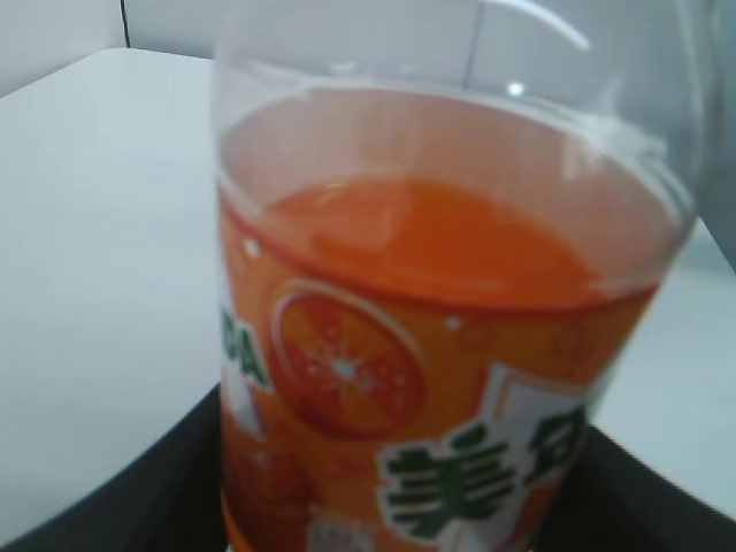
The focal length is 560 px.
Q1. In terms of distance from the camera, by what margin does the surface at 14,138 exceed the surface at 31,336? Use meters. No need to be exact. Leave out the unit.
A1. 0.17

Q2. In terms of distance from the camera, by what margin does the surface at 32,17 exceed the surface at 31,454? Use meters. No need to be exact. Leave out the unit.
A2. 0.32

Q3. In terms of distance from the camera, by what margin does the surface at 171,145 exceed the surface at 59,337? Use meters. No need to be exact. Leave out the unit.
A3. 0.18

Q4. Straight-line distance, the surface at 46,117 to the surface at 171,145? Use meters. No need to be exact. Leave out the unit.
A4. 0.12

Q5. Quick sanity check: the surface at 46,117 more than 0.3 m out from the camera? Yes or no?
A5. Yes

